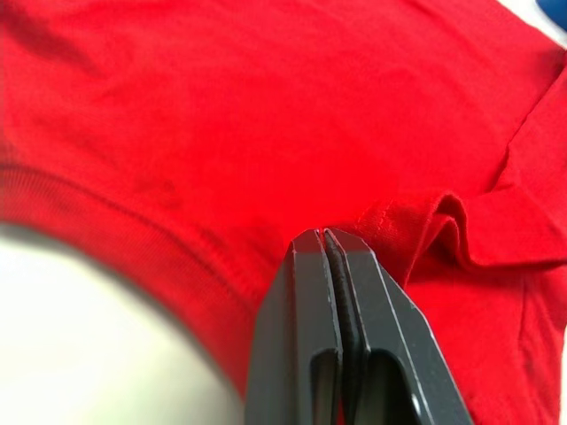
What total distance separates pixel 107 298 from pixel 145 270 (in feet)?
0.04

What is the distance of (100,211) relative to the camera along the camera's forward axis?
0.10 meters

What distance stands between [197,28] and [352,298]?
150 millimetres

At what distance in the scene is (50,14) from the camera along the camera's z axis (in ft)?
0.45

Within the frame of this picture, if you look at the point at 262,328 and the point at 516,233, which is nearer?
the point at 262,328

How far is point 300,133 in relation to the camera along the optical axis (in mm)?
146

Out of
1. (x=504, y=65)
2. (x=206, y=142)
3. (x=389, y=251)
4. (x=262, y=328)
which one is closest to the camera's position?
(x=262, y=328)

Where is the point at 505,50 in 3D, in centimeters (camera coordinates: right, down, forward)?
(16.4, -11.8, 25.2)

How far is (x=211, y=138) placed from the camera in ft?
0.42

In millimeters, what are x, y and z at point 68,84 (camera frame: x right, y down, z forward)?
(-77, -46, 124)

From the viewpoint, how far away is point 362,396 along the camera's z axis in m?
0.06

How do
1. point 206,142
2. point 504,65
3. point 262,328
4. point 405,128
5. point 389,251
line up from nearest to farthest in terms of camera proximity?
point 262,328 → point 389,251 → point 206,142 → point 405,128 → point 504,65

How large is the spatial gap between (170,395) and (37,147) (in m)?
0.08

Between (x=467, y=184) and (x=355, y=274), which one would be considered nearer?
(x=355, y=274)

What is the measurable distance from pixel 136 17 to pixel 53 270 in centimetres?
11.6

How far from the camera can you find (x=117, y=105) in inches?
4.92

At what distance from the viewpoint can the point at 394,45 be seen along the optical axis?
0.21 m

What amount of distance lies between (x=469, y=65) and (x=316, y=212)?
181mm

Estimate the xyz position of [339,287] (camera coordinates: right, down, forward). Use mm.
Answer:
(11, 15, 68)

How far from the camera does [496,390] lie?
0.10 m

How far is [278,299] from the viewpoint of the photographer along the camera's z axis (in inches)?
2.68

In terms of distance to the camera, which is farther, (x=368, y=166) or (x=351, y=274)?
(x=368, y=166)

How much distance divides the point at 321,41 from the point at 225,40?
0.06 meters
